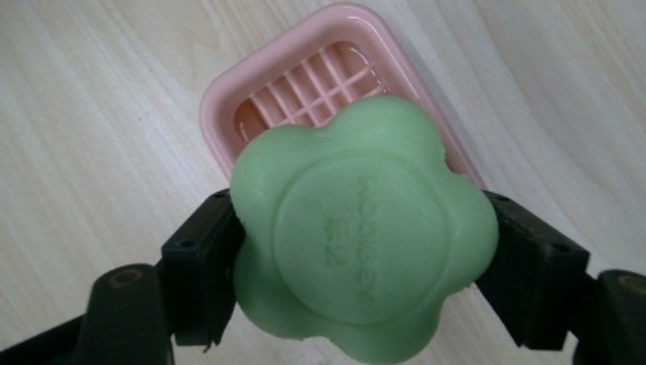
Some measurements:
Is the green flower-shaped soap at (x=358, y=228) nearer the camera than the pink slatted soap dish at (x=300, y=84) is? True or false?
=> true
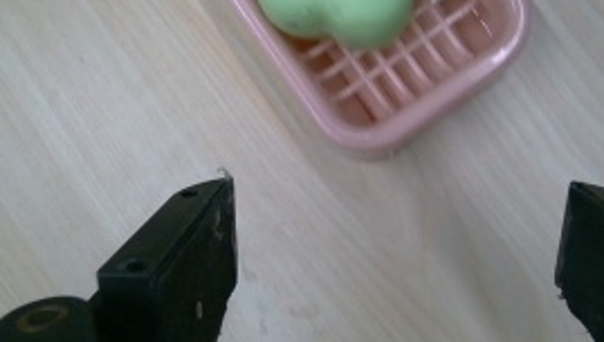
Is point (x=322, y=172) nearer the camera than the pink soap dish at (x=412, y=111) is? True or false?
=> false
